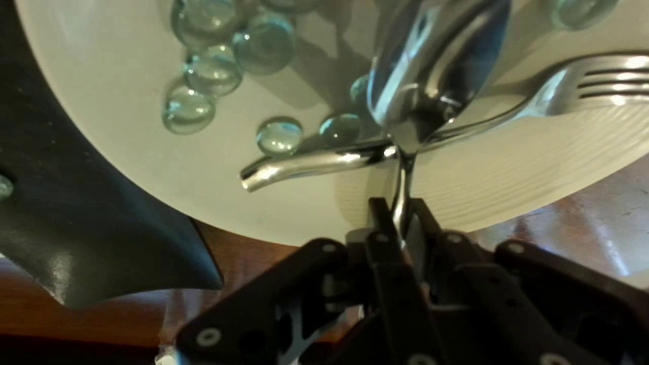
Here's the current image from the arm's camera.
### please estimate depth for the spot at pixel 310,207
A rough figure will do.
20 cm.

### whats closer to the camera the spot at pixel 320,88 or the silver spoon at 439,66
The silver spoon at 439,66.

### Camera distance of the white plate at 121,117? A rough figure will do.
13 cm.

### Could you estimate how far the fork at 603,83 is from the camera? A rough figure will do.
15 cm.

### Between the white plate at 121,117 and the silver spoon at 439,66, what's the distance? A rough figure will do.
11 cm.

